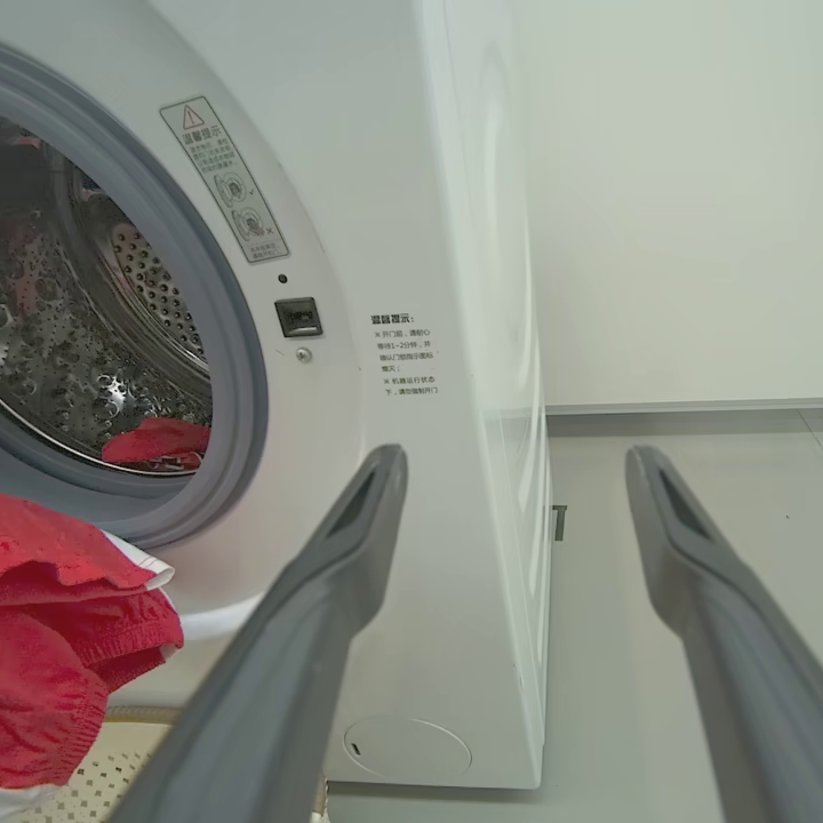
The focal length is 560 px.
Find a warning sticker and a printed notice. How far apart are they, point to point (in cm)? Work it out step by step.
Warning sticker: pixel (192, 121), depth ~ 24.5 cm
Printed notice: pixel (400, 338), depth ~ 27.0 cm
Difference across the image ~ 12.9 cm
Depth difference = 27.0 - 24.5 = 2.5 cm
Distance = sqrt(difference across the image**2 + depth difference**2) = sqrt(12.9**2 + 2.5**2) = 13.1 cm
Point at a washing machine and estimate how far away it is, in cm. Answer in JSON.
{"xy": [146, 215], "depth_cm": 26.5}
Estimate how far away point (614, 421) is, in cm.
106.7
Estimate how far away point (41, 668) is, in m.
0.259
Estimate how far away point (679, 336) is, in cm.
85.9
